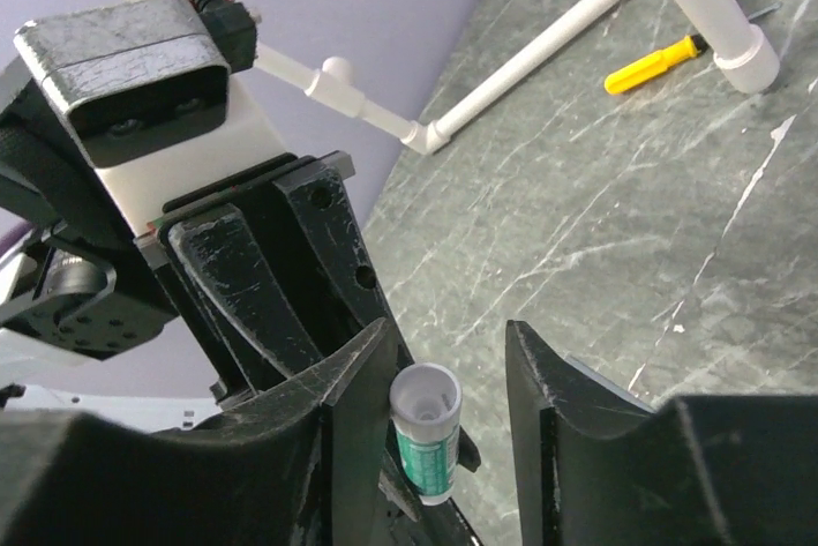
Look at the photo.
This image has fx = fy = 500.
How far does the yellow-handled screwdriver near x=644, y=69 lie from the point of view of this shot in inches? 17.8 inches
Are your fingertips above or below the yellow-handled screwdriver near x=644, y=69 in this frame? below
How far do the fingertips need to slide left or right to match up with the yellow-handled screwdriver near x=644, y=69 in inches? 6.3 inches to the right
